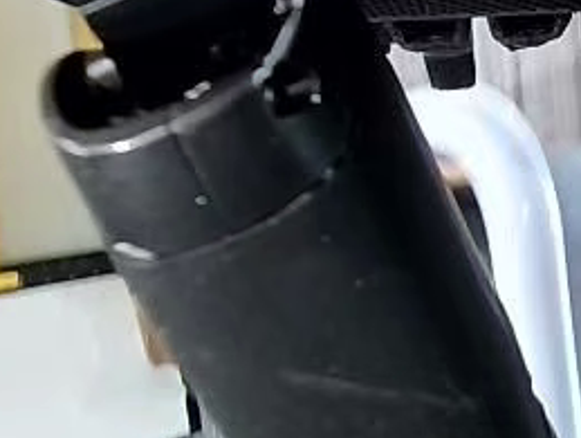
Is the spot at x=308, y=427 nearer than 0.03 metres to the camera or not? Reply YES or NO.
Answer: NO
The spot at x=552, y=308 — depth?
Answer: 0.282 metres
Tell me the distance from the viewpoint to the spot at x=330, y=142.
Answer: 0.061 metres
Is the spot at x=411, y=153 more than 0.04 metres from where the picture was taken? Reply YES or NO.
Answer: YES
